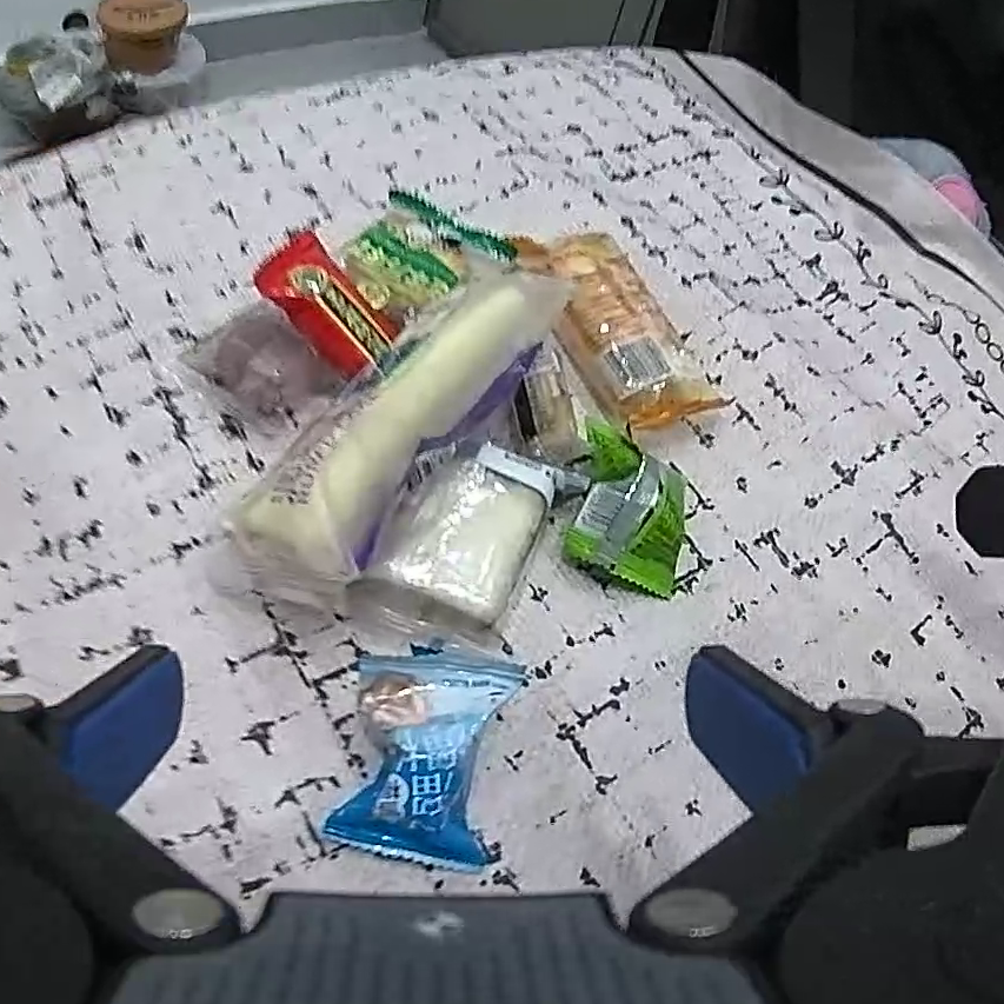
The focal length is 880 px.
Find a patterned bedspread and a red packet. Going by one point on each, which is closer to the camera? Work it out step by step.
Patterned bedspread: pixel (857, 321), depth ≈ 39.4 cm
Red packet: pixel (327, 305), depth ≈ 29.6 cm
Compare the depths: 29.6 < 39.4
Closer: red packet
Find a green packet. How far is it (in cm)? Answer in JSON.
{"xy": [624, 516], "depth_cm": 27.9}
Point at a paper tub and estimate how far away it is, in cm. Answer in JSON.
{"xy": [140, 21], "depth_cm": 110.2}
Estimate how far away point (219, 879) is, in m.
0.213
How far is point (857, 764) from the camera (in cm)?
8.0
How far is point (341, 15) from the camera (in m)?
1.421
